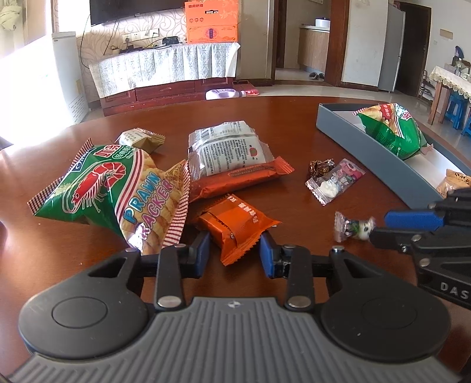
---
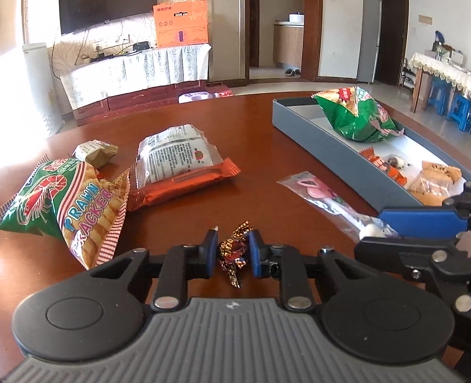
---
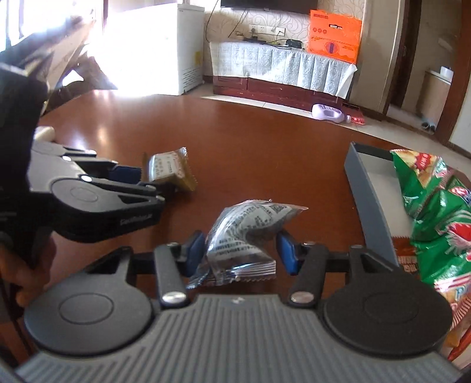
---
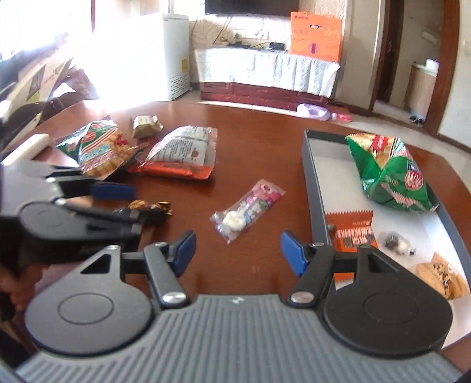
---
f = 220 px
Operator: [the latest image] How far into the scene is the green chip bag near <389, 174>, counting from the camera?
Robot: 7 inches
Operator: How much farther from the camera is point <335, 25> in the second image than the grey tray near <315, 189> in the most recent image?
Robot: 74 inches
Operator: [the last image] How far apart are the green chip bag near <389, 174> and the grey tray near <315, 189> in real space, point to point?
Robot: 3 inches
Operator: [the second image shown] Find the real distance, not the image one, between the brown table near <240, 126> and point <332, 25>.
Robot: 114 inches
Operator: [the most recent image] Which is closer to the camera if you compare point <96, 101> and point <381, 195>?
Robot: Point <381, 195>
